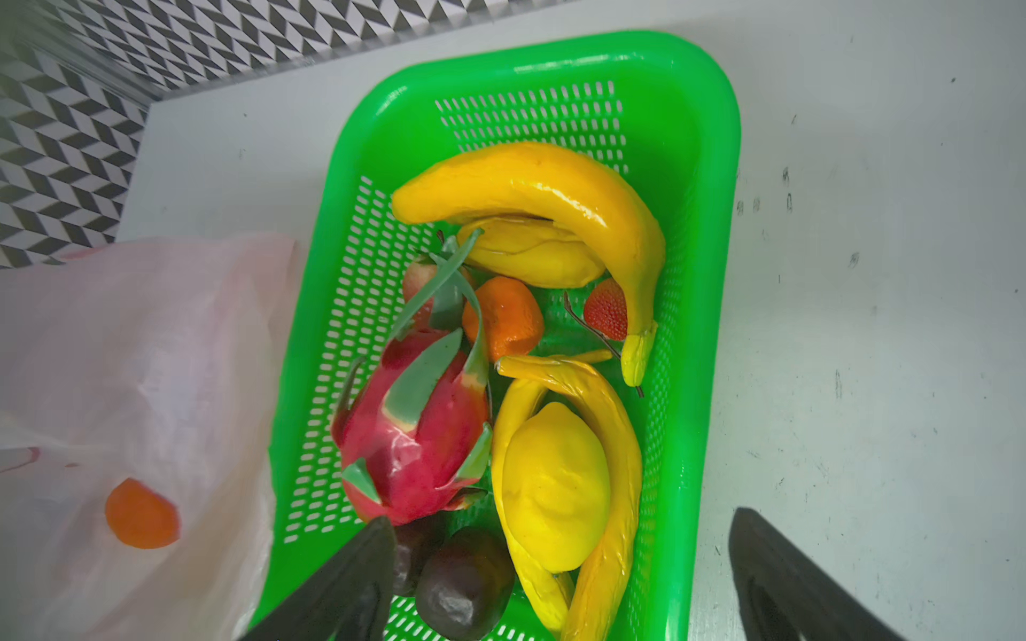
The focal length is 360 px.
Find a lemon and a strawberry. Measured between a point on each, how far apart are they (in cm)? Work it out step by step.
Lemon: at (554, 461), depth ≈ 20.2 cm
Strawberry: at (607, 310), depth ≈ 23.9 cm
Difference across the image ≈ 8.9 cm
Depth difference = 23.9 − 20.2 = 3.7 cm
Total distance = √(difference across the image² + depth difference²) = √(8.9² + 3.7²) = 9.6 cm
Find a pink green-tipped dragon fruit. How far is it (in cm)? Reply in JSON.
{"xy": [416, 433], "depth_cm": 20.6}
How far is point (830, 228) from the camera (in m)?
0.239
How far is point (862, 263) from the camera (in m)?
0.230
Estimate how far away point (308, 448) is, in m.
0.239
